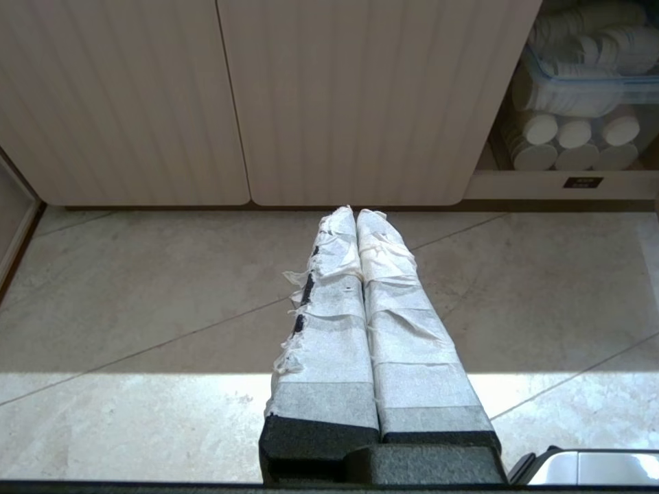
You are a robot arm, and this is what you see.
- Would you say pixel x=431, y=224 or pixel x=60, y=110 is farther from the camera?
1: pixel x=60, y=110
2: pixel x=431, y=224
- 2
- Give me the depth of pixel x=301, y=243.
1: 92.9 cm
2: 202.0 cm
- 1
- Pixel x=435, y=88 to pixel x=301, y=243, how far?
1: 86.8 cm
2: 40.0 cm
3: 188.5 cm
- 2
- Camera-to-pixel x=146, y=117 range?
1: 72.9 cm
2: 128.8 cm
- 1
- Checking: how far is pixel x=636, y=160 from my camera right now?
1: 300.6 cm
2: 168.0 cm
3: 93.9 cm
4: 52.5 cm
- 3
- Report the depth value at pixel x=113, y=122.
1: 134.0 cm
2: 73.6 cm
3: 244.1 cm
- 2
